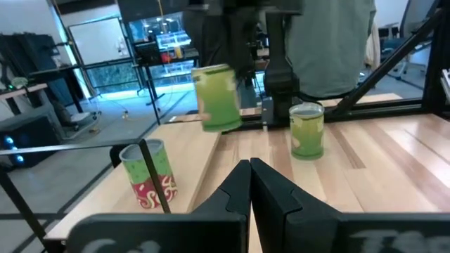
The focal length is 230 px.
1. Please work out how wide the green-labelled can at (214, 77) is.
~0.063m
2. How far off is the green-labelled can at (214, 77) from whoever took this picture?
~0.336m
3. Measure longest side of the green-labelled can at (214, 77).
~0.100m
